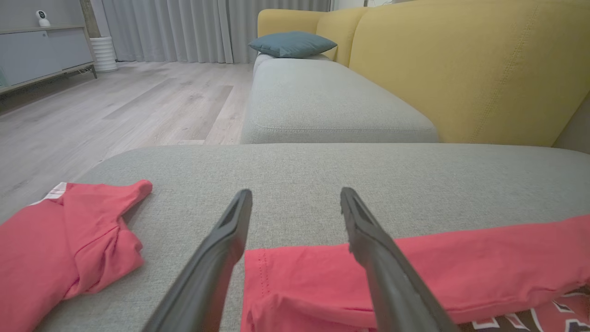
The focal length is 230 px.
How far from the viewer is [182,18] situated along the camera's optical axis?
2.999m

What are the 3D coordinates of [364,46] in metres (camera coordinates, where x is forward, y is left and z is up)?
(1.236, -0.387, 0.719)

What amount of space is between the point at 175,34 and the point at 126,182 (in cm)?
373.8

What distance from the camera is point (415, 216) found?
0.249 meters

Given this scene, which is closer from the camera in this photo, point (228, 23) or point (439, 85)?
point (439, 85)

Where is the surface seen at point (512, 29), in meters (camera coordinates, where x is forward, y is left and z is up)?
(0.480, -0.496, 0.336)

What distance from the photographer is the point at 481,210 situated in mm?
261

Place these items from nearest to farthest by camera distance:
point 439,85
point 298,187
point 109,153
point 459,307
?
point 459,307
point 298,187
point 439,85
point 109,153

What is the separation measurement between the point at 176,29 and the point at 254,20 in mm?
1101

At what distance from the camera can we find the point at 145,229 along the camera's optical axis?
0.750 feet

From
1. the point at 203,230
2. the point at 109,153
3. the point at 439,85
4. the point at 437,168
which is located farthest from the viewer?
the point at 109,153

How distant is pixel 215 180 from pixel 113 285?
15.4 centimetres

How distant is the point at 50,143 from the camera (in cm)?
111.3

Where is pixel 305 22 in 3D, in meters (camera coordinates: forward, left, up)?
(2.419, -0.116, 1.678)

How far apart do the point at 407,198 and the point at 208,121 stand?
4.643 ft

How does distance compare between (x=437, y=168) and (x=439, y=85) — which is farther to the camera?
(x=439, y=85)

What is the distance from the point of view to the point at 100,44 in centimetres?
240.1

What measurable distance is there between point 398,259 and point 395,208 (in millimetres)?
211

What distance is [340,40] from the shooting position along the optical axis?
160.4 cm

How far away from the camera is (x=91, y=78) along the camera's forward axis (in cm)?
228.1

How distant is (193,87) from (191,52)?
1573mm

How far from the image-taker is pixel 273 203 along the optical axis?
0.264m

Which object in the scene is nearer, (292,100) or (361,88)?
(292,100)
